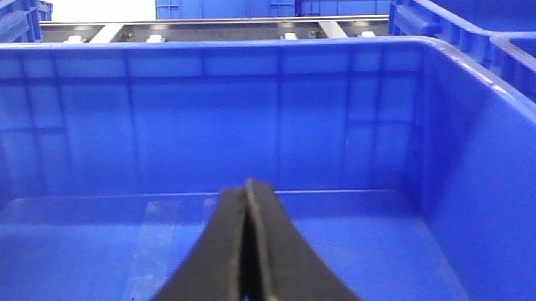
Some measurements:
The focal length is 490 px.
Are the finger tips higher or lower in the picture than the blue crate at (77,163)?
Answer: lower
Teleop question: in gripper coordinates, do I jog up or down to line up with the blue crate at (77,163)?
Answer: down
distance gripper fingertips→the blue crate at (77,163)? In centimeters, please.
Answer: 40.3
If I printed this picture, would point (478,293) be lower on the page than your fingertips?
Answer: yes
